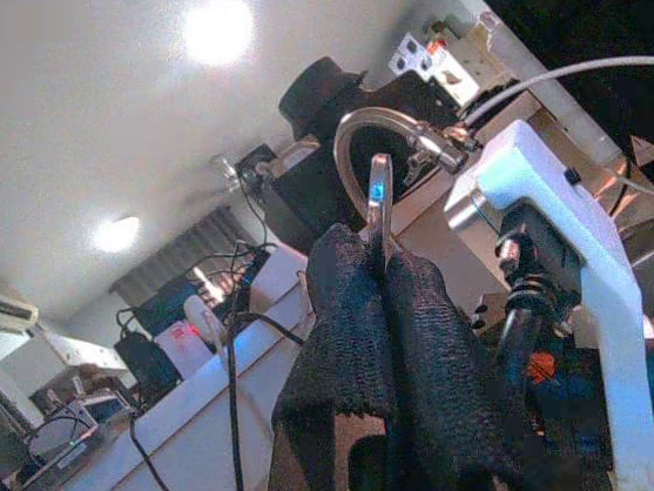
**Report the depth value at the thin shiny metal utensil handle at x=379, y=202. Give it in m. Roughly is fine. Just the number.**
0.11

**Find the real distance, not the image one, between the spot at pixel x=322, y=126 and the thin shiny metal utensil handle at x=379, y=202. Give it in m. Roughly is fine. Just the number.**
0.74

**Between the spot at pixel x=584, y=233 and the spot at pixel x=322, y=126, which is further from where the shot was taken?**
spot at pixel x=322, y=126

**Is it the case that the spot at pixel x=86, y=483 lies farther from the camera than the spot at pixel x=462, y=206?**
yes

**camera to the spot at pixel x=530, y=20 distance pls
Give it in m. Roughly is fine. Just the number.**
0.59

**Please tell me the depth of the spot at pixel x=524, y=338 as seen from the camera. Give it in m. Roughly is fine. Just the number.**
0.10

